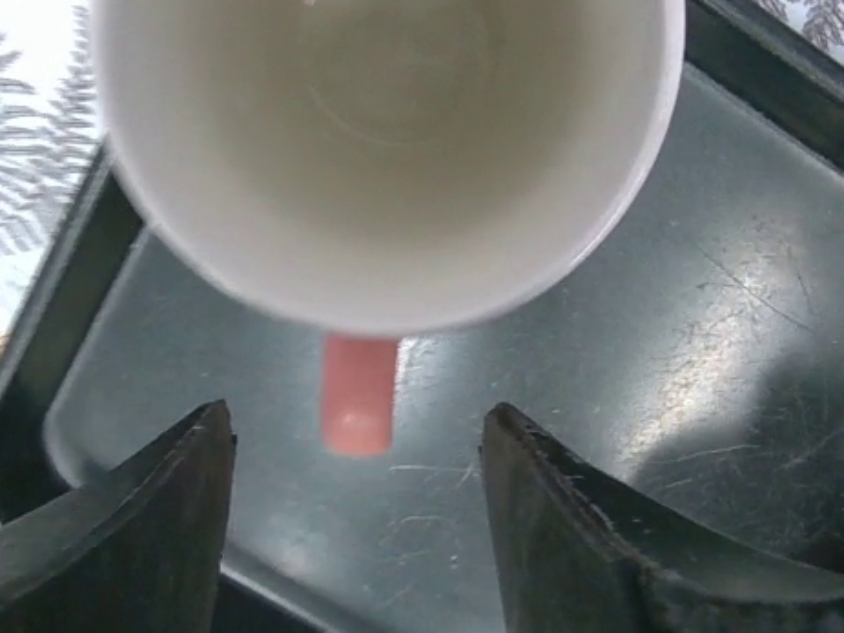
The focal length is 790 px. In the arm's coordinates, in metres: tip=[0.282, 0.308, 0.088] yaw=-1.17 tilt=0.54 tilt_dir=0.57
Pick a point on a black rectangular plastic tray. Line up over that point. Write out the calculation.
Black rectangular plastic tray: pixel (815, 351)
Spot straight below the gripper: (388, 287)
Offset right in the picture ≈ 0.121 m
Offset up in the picture ≈ -0.017 m
Picture right, in the arm's axes = (cos(yaw), sin(yaw)) = (cos(-1.17), sin(-1.17)) = (0.390, -0.921)
Picture up, in the arm's axes = (-sin(yaw), cos(yaw)) = (0.921, 0.390)
Move = offset right × picture right + offset up × picture up = 0.121 × (0.390, -0.921) + (-0.017) × (0.921, 0.390) = (0.032, -0.118) m
Target = tip + move = (0.282, 0.308) + (0.032, -0.118) = (0.314, 0.190) m
Length of the move = √(0.032² + (-0.118)²) = 0.122 m
Lined up before moving (within 0.02 m)? 0.122 ≥ 0.02, so no
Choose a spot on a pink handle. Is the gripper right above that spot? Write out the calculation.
Pink handle: pixel (360, 358)
Spot straight below the gripper: (388, 287)
Offset right in the picture ≈ 0.002 m
Offset up in the picture ≈ 0.015 m (as if seen from straight overhead; perspective puts the point's pixel below the landing spot)
Picture right, in the arm's axes = (cos(yaw), sin(yaw)) = (cos(-1.17), sin(-1.17)) = (0.390, -0.921)
Picture up, in the arm's axes = (-sin(yaw), cos(yaw)) = (0.921, 0.390)
Move = offset right × picture right + offset up × picture up = 0.002 × (0.390, -0.921) + 0.015 × (0.921, 0.390) = (0.015, 0.004) m
Target = tip + move = (0.282, 0.308) + (0.015, 0.004) = (0.297, 0.312) m
Length of the move = √(0.015² + 0.004²) = 0.016 m
Lined up (within 0.02 m)? 0.016 < 0.02, so yes
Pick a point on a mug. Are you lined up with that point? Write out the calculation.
Mug: pixel (392, 41)
Spot straight below the gripper: (388, 287)
Offset right in the picture ≈ 0.001 m
Offset up in the picture ≈ 0.067 m
Picture right, in the arm's axes = (cos(yaw), sin(yaw)) = (cos(-1.17), sin(-1.17)) = (0.390, -0.921)
Picture up, in the arm's axes = (-sin(yaw), cos(yaw)) = (0.921, 0.390)
Move = offset right × picture right + offset up × picture up = 0.001 × (0.390, -0.921) + 0.067 × (0.921, 0.390) = (0.062, 0.025) m
Target = tip + move = (0.282, 0.308) + (0.062, 0.025) = (0.344, 0.333) m
Length of the move = √(0.062² + 0.025²) = 0.067 m
Lined up (within 0.02 m)? 0.067 ≥ 0.02, so no
